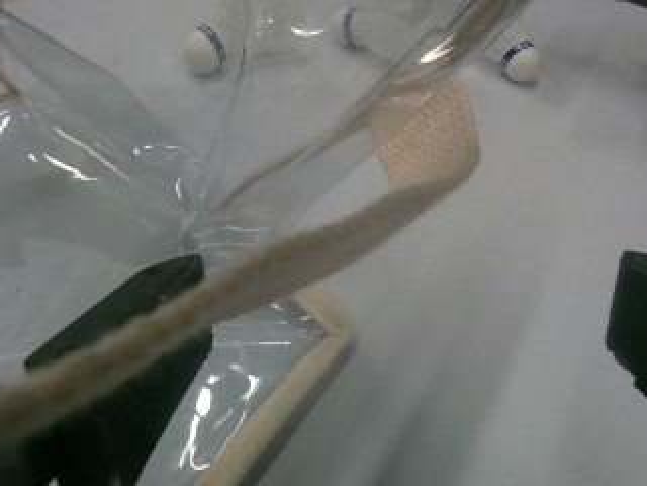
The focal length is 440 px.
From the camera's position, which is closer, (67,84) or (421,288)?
(421,288)

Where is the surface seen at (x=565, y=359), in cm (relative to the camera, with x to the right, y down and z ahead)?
(10.0, 4.8, 17.2)

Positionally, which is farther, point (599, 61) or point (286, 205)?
point (599, 61)

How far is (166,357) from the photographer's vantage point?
7.4cm

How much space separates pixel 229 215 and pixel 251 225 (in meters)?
0.01

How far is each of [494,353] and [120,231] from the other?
0.17m

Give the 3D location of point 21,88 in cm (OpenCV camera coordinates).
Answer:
(-17.2, -8.9, 26.7)

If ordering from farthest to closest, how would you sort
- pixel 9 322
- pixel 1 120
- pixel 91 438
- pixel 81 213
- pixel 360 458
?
pixel 1 120
pixel 81 213
pixel 9 322
pixel 360 458
pixel 91 438

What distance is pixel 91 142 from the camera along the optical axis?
241 millimetres

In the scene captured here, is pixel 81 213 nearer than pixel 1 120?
Yes

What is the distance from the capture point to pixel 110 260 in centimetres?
19.1

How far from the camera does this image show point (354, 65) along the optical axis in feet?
1.09

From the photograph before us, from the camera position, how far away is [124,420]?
0.06 metres

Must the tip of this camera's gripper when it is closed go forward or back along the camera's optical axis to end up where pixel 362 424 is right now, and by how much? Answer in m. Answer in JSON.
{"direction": "forward", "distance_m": 0.040}

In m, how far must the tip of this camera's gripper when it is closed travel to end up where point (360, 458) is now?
0.07

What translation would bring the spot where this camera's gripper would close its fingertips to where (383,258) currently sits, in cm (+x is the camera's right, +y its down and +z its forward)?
(0.8, -0.1, 8.9)

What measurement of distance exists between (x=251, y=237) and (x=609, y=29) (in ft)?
1.40

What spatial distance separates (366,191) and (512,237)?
7.8 centimetres

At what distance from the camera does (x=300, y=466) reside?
142 millimetres

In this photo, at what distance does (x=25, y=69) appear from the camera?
0.28m

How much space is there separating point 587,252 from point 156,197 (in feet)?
0.71

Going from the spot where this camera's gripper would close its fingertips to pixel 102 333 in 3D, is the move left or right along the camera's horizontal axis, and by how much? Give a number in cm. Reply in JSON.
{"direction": "left", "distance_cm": 5.2}

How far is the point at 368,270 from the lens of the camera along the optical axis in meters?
0.20

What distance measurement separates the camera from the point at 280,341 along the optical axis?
16.6 centimetres

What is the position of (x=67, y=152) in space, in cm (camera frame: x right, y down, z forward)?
(-12.9, -4.6, 23.5)

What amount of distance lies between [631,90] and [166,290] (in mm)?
393

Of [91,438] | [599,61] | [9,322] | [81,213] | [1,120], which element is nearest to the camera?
[91,438]
